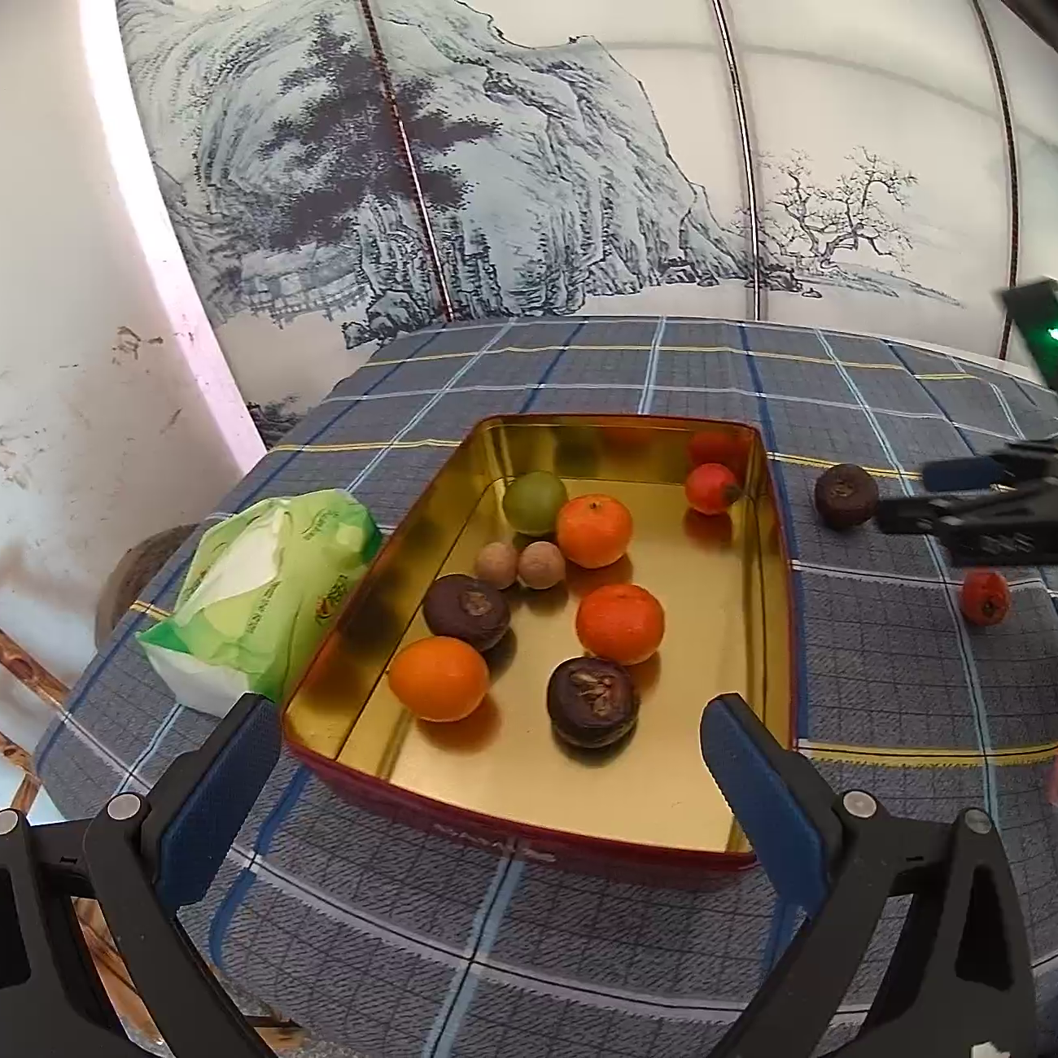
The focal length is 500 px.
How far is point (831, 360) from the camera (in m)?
0.42
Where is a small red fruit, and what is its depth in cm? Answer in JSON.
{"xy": [713, 490], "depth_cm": 25.9}
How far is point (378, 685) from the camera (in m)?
0.23
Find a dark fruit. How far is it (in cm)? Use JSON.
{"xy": [464, 608], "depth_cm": 22.3}
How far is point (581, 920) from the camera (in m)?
0.14
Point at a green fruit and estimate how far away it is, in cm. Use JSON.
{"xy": [532, 501], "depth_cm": 27.3}
